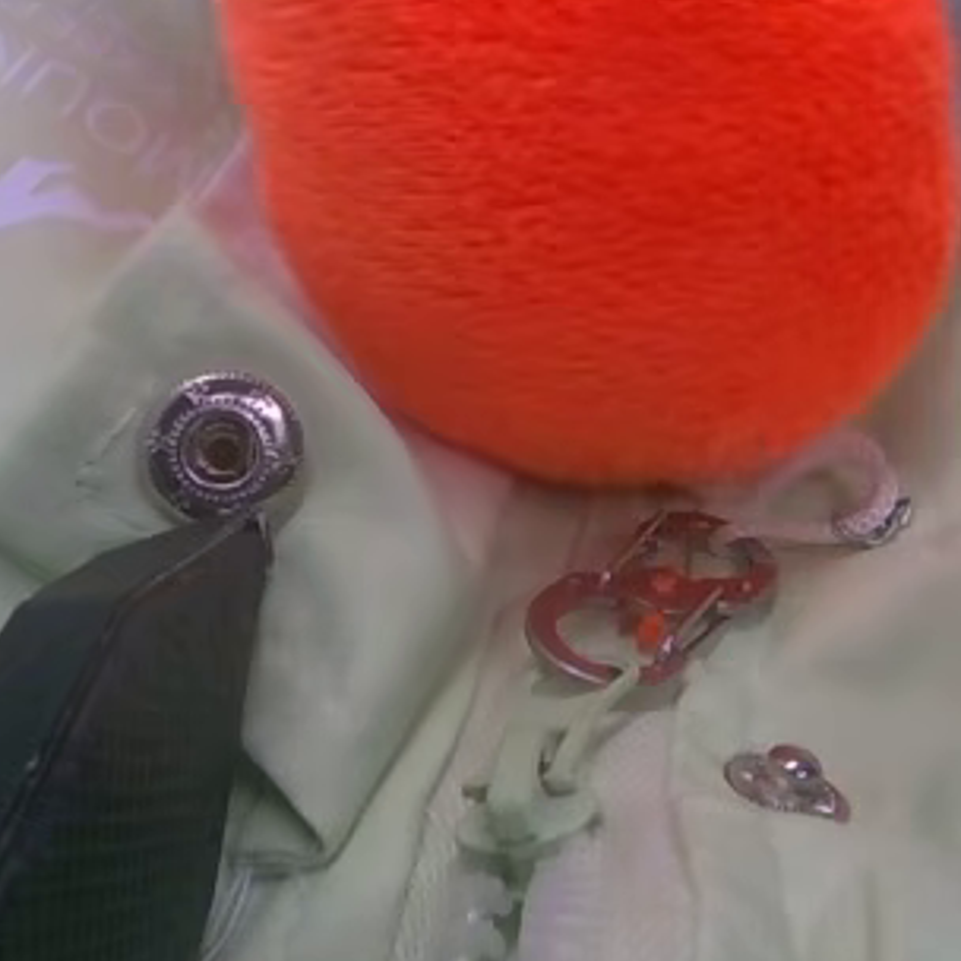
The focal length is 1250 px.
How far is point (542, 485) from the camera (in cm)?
12.5
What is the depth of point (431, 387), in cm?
11.0
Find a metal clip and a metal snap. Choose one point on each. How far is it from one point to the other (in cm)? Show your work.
Metal clip: at (665, 602), depth ≈ 12.1 cm
Metal snap: at (222, 450), depth ≈ 10.3 cm
Gap across the image ≈ 4.1 cm
Depth gap = 12.1 − 10.3 = 1.8 cm
Distance = √(gap across the image² + depth gap²) = √(4.1² + 1.8²) = 4.5 cm
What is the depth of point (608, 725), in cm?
10.9
